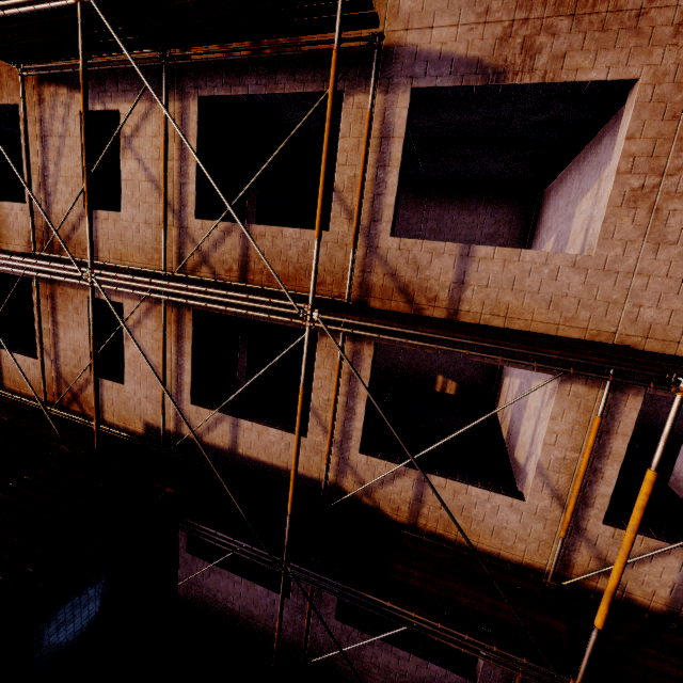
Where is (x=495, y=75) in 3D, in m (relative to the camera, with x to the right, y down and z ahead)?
(2.18, -3.77, 4.84)

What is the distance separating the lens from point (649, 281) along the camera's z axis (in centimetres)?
466

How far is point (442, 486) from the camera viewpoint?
611cm

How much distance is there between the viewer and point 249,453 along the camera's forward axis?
24.3ft

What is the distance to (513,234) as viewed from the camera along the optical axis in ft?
39.6

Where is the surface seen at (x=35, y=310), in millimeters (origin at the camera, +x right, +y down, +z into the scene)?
(-7988, -822, 8922)

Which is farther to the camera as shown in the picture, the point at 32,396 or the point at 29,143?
the point at 32,396

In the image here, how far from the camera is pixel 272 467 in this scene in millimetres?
7266

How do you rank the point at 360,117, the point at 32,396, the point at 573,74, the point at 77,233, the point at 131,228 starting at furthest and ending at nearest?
the point at 32,396
the point at 77,233
the point at 131,228
the point at 360,117
the point at 573,74

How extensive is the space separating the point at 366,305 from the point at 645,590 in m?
6.25

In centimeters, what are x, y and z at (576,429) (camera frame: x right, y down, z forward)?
(362, 135, 525)

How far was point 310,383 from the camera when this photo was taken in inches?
509

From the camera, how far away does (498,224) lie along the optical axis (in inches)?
479

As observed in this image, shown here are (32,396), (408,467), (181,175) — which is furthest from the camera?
(32,396)

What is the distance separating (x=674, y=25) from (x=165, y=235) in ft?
27.1

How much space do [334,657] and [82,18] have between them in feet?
40.9

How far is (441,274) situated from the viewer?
552 cm

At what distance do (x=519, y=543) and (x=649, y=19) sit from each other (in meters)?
7.65

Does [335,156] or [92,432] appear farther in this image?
[335,156]

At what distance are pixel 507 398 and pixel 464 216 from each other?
6642mm

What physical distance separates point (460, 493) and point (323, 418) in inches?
110

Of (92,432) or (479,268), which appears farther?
(92,432)

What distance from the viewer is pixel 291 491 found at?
503 centimetres
